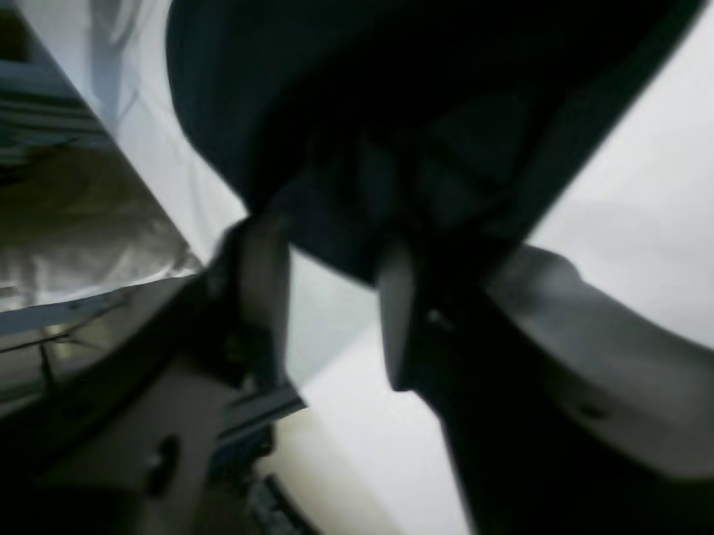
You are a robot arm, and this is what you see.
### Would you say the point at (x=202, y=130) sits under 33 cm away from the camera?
yes

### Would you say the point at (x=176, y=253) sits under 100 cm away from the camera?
yes

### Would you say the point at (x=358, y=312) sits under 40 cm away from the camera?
yes

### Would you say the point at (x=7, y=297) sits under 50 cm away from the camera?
no

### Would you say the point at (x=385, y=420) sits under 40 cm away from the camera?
yes

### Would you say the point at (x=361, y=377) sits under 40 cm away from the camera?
yes

